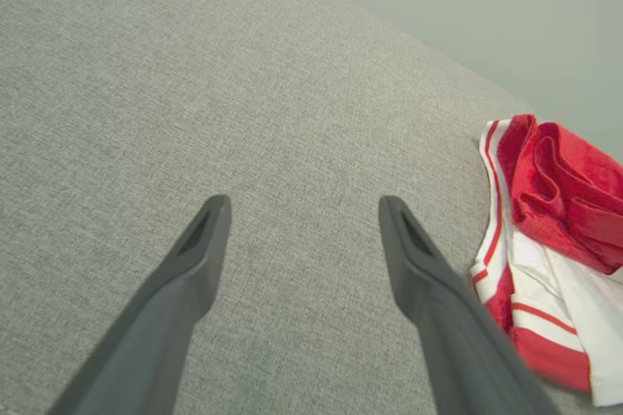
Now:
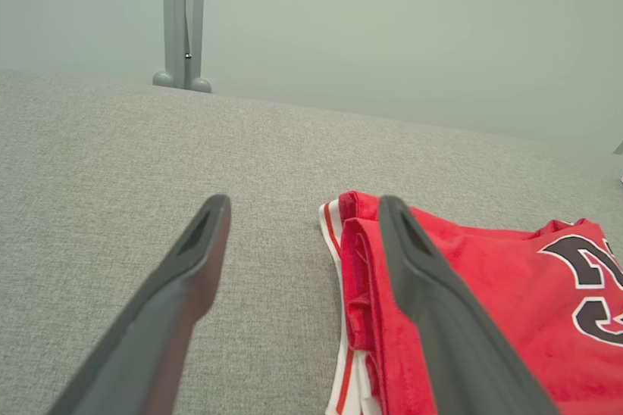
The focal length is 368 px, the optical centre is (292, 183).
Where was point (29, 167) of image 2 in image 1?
[246, 0]
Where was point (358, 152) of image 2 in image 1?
[505, 108]
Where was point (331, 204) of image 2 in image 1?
[502, 122]
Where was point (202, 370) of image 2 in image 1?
[380, 193]
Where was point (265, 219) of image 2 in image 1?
[432, 117]
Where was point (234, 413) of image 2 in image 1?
hidden
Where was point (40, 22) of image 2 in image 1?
out of view
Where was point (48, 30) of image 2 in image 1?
out of view
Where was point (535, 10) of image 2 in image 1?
out of view
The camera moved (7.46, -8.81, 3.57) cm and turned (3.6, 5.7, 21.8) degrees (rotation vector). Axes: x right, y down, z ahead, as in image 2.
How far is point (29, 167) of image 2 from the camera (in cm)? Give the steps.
Same point in image 1: (246, 0)
Lens distortion: too large to triangulate
Depth by eye ≈ 25.8 cm
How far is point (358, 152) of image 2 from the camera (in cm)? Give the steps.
Same point in image 1: (505, 108)
Lens distortion: small
With the camera's turn undone = (505, 108) rotated by (-3.6, -5.7, -21.8) degrees = (421, 72)
Parallax in y = 72 − 152 = -80 px
Pixels from centre = 72 − 183 = -111 px
Depth = (focal length × move down − pixels from centre × move ahead) ÷ parallax = (368 × (-8.81) − (-111) × 3.57) ÷ (-80) = (-3242.08 − (-396.27)) ÷ (-80) = -2845.81 ÷ (-80) = 35.6 cm
